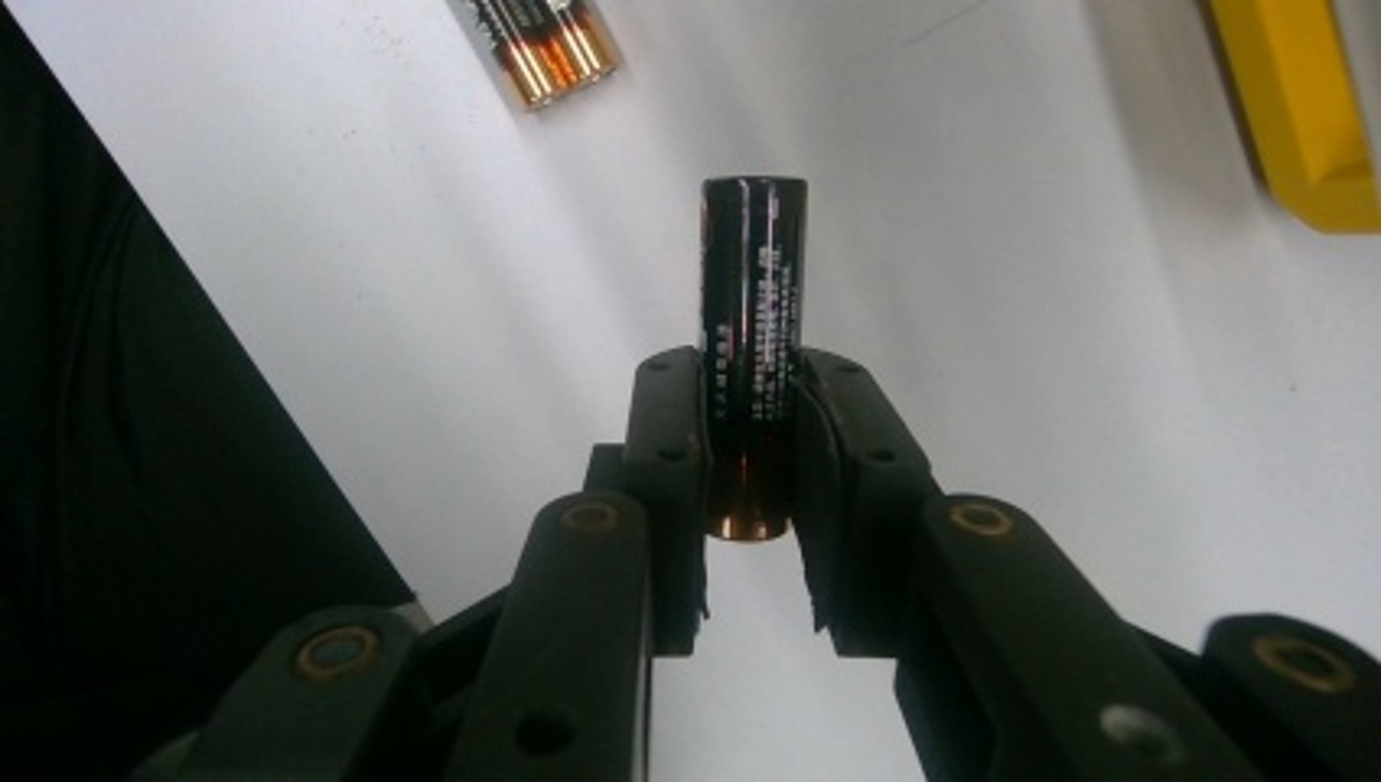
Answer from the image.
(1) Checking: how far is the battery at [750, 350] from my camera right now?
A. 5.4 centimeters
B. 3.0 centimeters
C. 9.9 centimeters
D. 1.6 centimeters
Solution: C
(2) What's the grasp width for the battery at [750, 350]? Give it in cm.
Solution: 1.3 centimeters
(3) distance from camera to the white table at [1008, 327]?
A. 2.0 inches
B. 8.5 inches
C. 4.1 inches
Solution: B
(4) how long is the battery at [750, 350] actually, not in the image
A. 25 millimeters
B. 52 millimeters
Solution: B
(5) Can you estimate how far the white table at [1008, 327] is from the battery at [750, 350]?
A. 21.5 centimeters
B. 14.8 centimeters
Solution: B
